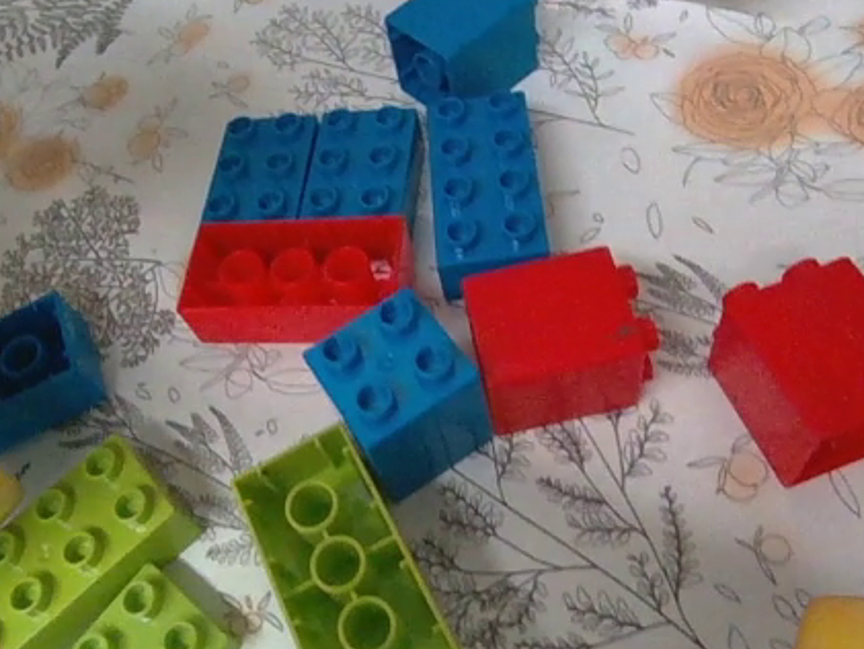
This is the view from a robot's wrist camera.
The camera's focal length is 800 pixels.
Q: After rotating the image 180 degrees, would the small blue brick near 9,380 be shown lower than the small blue lego near 489,214?
A: No.
Q: Cutting the photo along a vertical line between the small blue brick near 9,380 and the small blue lego near 489,214, which half, right or left, would the small blue lego near 489,214 end up in?
A: Right.
Q: Scanning the image like a line of Arabic text, which would you come to first, the small blue lego near 489,214 or the small blue brick near 9,380?
A: The small blue lego.
